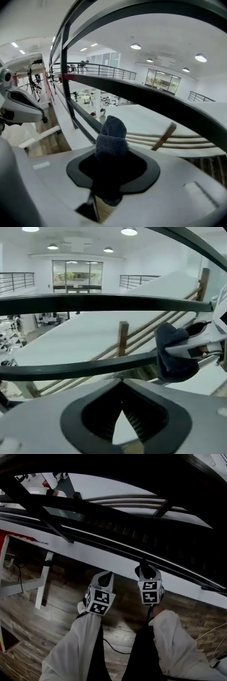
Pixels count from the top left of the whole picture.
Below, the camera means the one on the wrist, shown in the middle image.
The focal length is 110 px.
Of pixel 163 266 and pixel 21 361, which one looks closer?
pixel 21 361

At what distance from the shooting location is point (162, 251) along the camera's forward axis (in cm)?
296.8

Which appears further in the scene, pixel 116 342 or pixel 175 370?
pixel 116 342

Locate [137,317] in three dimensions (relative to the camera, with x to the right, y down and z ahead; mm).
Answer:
(434, -419, 1928)

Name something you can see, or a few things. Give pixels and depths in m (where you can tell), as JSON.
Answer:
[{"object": "cloth", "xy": [167, 341], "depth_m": 0.199}, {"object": "low bar", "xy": [67, 368]}]

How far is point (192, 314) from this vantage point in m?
2.22

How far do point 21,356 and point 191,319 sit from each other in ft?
12.37

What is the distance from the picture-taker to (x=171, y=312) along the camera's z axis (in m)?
2.06

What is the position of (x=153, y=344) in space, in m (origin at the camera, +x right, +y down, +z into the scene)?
(0.878, 0.105, 2.300)

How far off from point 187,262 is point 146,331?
2827 mm

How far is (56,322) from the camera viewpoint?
23.300ft

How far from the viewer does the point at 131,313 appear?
186.4cm

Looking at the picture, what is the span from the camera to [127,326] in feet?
6.08

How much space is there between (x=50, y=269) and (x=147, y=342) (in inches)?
285.79

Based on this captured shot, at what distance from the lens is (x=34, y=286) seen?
5.63 metres

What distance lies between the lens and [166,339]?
200 millimetres

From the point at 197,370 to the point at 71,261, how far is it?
26.615 ft

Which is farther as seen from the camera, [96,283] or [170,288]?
[96,283]
